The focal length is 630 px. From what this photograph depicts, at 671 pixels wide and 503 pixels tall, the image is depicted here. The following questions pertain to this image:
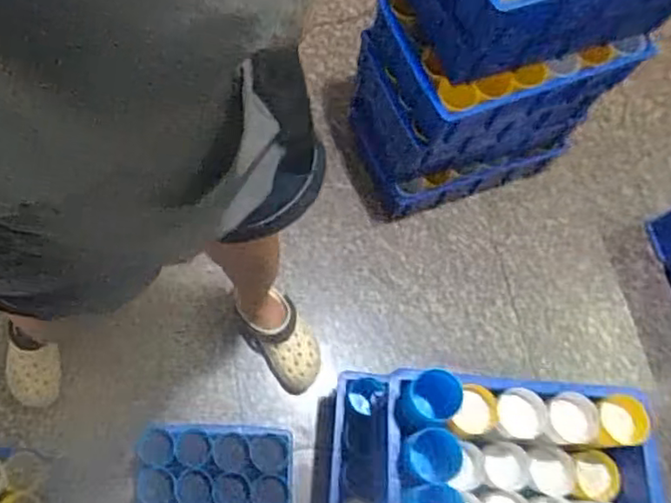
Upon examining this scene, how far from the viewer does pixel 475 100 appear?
98.9cm

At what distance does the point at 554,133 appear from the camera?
128.0 centimetres

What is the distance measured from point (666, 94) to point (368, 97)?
2.443 ft

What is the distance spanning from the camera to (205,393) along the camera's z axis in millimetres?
1206

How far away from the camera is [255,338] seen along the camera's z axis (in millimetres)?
1261

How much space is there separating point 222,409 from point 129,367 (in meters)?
0.200

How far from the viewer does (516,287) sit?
1.357 meters

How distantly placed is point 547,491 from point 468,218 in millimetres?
624

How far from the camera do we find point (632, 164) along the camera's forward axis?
1471mm

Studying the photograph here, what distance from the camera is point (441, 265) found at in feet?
4.448

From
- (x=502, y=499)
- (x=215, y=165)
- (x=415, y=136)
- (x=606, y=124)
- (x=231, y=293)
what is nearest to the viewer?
(x=215, y=165)

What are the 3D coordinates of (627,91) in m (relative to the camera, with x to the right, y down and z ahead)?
(0.644, -0.362, 1.499)

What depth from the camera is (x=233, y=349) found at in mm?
1251

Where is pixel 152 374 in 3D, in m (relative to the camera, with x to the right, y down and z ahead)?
(-0.361, 0.241, 1.199)

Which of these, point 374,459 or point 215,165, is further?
point 374,459

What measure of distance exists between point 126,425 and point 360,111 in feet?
2.516

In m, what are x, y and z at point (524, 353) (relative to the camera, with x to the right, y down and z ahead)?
(0.365, 0.200, 1.310)

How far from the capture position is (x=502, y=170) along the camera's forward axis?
1.394m

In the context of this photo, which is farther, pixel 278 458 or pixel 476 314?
pixel 476 314

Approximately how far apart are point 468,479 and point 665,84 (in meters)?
1.104

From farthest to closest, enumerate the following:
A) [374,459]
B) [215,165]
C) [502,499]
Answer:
[374,459] > [502,499] > [215,165]

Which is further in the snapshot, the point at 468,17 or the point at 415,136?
the point at 415,136

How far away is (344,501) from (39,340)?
640 millimetres
